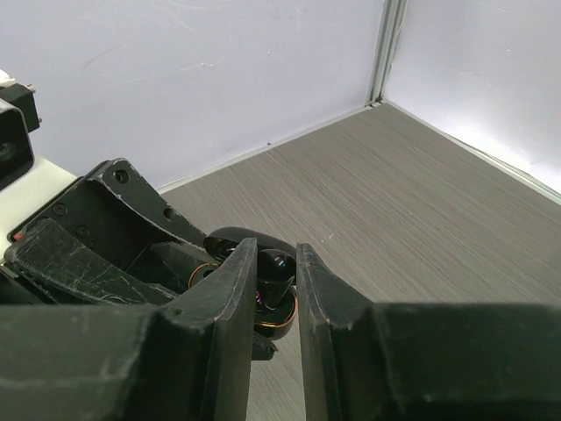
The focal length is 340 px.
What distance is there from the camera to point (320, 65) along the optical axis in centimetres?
73.4

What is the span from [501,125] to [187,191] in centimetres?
61.2

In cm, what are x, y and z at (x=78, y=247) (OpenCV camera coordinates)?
(-9.3, 1.7, 15.5)

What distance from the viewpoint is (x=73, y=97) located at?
1.669ft

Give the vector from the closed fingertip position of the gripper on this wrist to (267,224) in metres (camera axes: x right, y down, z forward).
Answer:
(-0.020, 0.006, 0.407)

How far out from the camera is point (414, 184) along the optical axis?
623 millimetres

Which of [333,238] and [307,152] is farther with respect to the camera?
[307,152]

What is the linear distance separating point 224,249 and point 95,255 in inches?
2.33

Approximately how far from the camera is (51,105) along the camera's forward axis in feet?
1.639

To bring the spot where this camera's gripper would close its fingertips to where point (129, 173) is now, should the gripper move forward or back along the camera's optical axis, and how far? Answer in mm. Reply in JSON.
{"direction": "forward", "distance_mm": 37}

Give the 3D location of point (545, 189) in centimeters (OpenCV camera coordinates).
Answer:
(48.2, -3.7, 62.0)

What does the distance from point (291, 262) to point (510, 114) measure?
67.7 centimetres

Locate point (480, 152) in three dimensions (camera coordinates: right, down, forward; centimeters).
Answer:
(41.1, -12.0, 70.3)

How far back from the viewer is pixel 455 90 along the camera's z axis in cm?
71.2

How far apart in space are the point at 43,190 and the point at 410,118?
75.7 cm

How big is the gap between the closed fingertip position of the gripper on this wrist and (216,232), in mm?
41

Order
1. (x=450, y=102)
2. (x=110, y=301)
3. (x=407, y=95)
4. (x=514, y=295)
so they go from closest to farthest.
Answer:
(x=110, y=301), (x=514, y=295), (x=450, y=102), (x=407, y=95)

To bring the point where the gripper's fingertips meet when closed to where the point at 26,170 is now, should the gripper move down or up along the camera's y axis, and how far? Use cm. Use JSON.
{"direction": "up", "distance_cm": 3.8}

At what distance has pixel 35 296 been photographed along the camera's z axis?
16.1 cm

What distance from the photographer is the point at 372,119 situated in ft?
2.535

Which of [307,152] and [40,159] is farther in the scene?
[307,152]

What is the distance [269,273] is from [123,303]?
0.068 metres

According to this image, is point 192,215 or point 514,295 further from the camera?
point 192,215

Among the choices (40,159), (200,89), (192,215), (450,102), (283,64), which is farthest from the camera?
(450,102)

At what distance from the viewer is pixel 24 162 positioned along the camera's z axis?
6.47 inches

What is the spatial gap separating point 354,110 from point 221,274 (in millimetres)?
817

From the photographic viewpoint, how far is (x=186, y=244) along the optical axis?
7.27 inches
